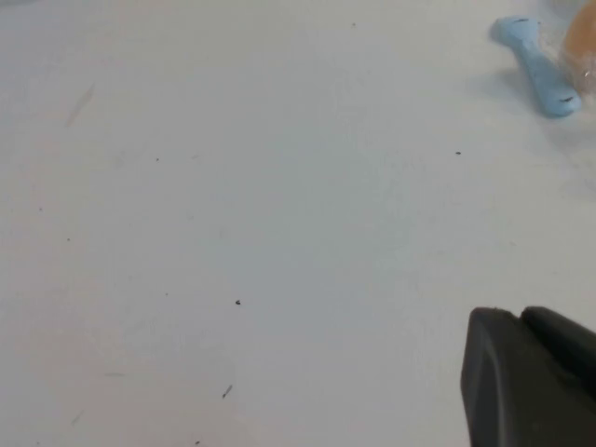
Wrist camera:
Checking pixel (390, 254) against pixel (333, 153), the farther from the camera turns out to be pixel (333, 153).
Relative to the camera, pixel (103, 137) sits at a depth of 46.0 cm.
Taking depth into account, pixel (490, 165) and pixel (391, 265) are 10.2 cm apart.
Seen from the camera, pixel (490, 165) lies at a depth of 35.4 cm.
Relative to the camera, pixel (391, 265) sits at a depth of 30.7 cm.
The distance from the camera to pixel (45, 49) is 60.6 cm.
